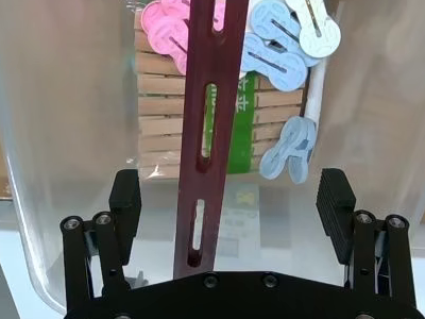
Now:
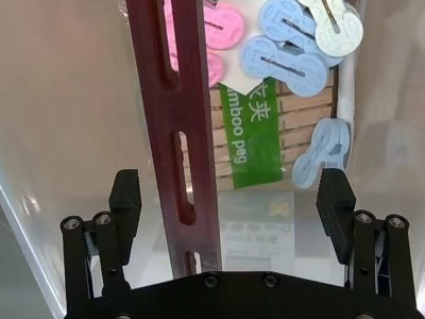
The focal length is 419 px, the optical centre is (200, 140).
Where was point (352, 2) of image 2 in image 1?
[330, 13]
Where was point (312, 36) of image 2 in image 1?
[296, 38]
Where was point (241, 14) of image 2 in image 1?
hidden
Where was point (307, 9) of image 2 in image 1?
[294, 13]
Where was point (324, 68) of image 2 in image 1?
[304, 67]
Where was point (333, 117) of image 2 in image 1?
[301, 116]
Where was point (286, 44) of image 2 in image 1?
[271, 42]
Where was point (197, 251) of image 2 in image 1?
[204, 200]
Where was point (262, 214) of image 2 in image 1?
[230, 201]
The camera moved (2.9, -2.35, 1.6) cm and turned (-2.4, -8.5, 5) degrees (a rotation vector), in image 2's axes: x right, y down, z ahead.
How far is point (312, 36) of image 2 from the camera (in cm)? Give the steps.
In image 1: (296, 38)
Lens distortion: small
Corrected for the turn = (296, 38) rotated by (2.4, 8.5, -5) degrees = (355, 3)
Parallax in x = 355 - 312 = 43 px
Pixels from centre = 355 - 200 = 155 px
Depth = (focal length * move right - pixels from centre * move ahead) / parallax = (419 * 2.9 - 155 * 1.6) / 43 = (1215.1 - 248) / 43 = 967.1 / 43 = 22.5 cm
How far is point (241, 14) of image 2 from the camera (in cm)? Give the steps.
In image 1: hidden, so can't triangulate
Depth: about 23.1 cm
